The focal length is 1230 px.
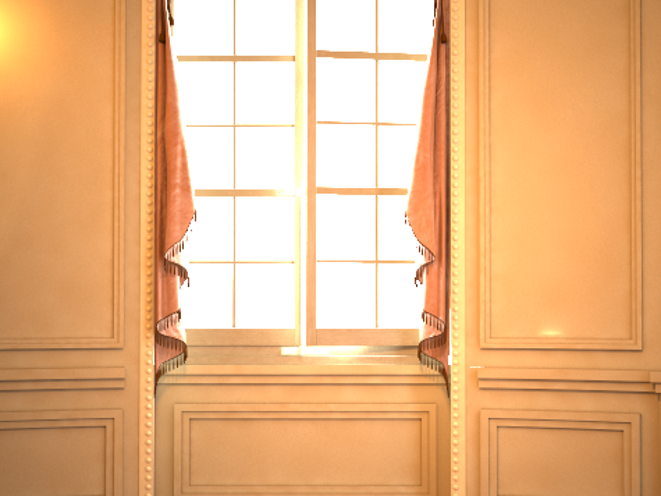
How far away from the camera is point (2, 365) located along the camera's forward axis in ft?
17.3

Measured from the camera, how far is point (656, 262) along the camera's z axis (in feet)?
16.7

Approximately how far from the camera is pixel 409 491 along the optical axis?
5.61 m

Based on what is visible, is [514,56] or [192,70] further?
[192,70]

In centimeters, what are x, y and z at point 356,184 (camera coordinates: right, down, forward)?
(12, -29, 563)

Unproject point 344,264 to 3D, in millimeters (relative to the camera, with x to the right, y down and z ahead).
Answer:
(64, 74, 5608)

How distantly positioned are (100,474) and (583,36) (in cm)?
281

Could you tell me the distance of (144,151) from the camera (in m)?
5.47

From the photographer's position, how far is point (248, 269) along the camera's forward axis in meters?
5.71

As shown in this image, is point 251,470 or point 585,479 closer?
point 585,479

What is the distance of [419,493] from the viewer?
5604mm

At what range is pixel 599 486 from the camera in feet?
16.9

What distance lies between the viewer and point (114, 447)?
536 cm

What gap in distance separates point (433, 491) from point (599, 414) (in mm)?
900

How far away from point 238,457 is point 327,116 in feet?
5.29

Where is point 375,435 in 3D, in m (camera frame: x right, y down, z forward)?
(0.21, 0.86, 5.65)

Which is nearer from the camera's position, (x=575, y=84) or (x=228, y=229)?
(x=575, y=84)

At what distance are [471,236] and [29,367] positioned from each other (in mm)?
1982

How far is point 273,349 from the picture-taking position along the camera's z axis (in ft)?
18.6

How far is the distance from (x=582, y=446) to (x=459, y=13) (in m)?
1.96

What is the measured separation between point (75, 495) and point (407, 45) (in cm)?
249
